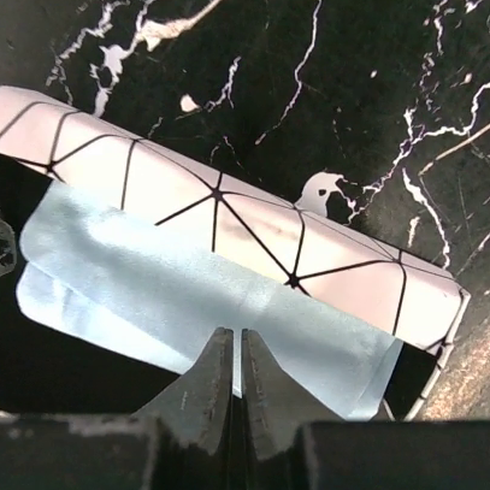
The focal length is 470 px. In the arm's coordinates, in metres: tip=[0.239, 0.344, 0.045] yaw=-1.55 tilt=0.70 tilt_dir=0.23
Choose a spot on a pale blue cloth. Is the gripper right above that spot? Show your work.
Pale blue cloth: pixel (110, 279)
Going straight down, the gripper lands at: (248, 318)
Gap right in the image ≈ -0.050 m
Gap up in the image ≈ 0.015 m
Image right, in the arm's axes = (cos(yaw), sin(yaw)) = (cos(-1.55), sin(-1.55)) = (0.021, -1.000)
Image up, in the arm's axes = (-sin(yaw), cos(yaw)) = (1.000, 0.021)
Move = gap right * image right + gap up * image up = -0.050 * (0.021, -1.000) + 0.015 * (1.000, 0.021) = (0.014, 0.050) m
Target = tip + move = (0.239, 0.344) + (0.014, 0.050) = (0.253, 0.394) m
Length of the move = sqrt(0.014^2 + 0.050^2) = 0.052 m
Lined up (within 0.02 m)? 0.052 >= 0.02, so no
